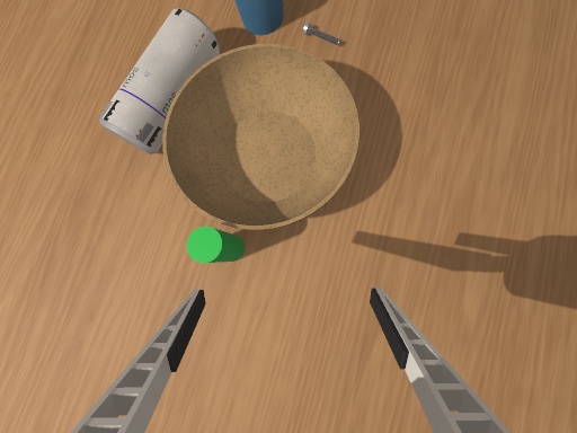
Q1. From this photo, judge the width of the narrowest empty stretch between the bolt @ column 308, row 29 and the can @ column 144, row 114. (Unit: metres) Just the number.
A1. 0.092

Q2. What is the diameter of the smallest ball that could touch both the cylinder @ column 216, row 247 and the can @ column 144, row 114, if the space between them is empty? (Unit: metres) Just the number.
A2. 0.107

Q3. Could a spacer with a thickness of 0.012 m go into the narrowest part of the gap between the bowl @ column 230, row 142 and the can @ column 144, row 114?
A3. Yes

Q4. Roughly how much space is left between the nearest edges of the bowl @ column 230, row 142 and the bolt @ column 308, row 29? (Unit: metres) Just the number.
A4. 0.069

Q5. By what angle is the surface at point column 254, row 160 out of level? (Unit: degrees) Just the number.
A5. 0

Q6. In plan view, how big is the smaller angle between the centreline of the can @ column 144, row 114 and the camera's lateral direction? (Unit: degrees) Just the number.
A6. 61

